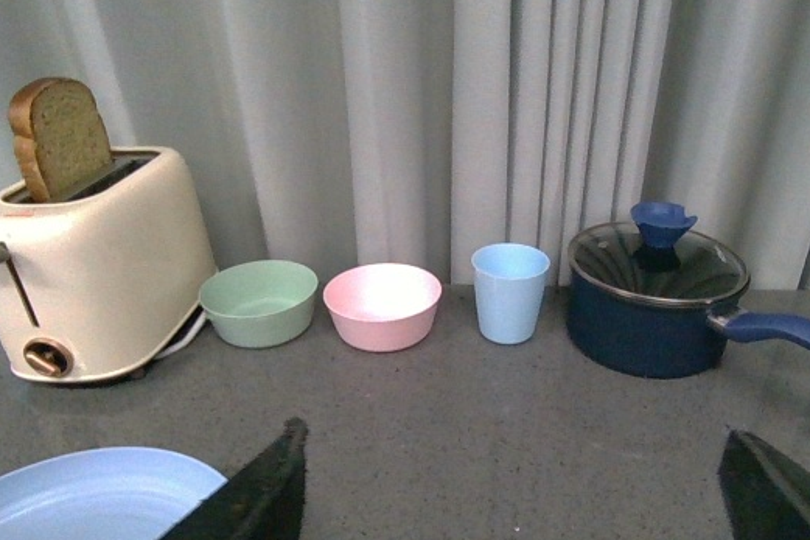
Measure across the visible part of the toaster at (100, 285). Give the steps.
Real span ≈ 15.6 cm
Edges: (70, 198), (131, 372)
Apparent span = √((131 − 70)² + (372 − 198)²) = 184 px
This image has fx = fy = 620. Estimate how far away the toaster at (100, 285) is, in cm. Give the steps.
Depth = focal length × real span ÷ apparent span = 620 × 15.6 ÷ 184 = 52.6 cm
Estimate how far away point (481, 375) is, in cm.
57.4
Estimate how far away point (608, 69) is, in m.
0.595
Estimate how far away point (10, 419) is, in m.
0.516
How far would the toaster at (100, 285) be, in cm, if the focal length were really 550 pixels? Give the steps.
Depth = focal length × real span ÷ apparent span = 550 × 15.6 ÷ 184 = 46.6 cm
